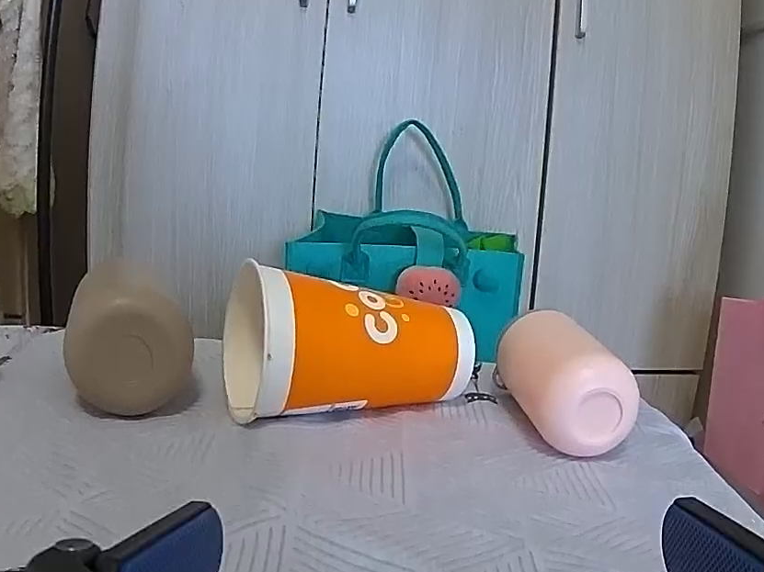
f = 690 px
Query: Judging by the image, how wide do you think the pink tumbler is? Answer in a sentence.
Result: The width of the pink tumbler is 56 millimeters.
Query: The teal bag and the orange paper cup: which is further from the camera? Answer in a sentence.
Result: Of the teal bag and the orange paper cup, the one with the larger depth is the teal bag.
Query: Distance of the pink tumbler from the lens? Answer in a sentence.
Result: The pink tumbler is at a depth of 344 millimeters.
